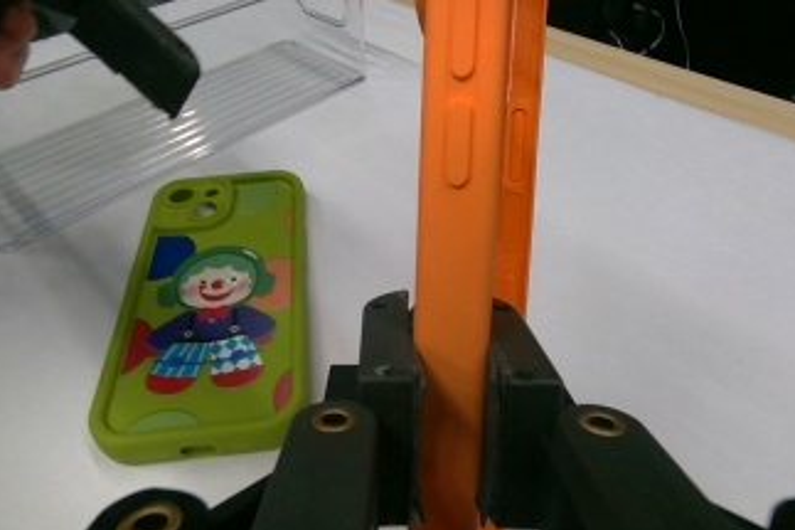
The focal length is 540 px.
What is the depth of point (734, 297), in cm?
22.8
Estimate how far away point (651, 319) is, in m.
0.22
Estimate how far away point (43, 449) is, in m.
0.19
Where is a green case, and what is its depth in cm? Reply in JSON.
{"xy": [200, 395], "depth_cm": 18.9}
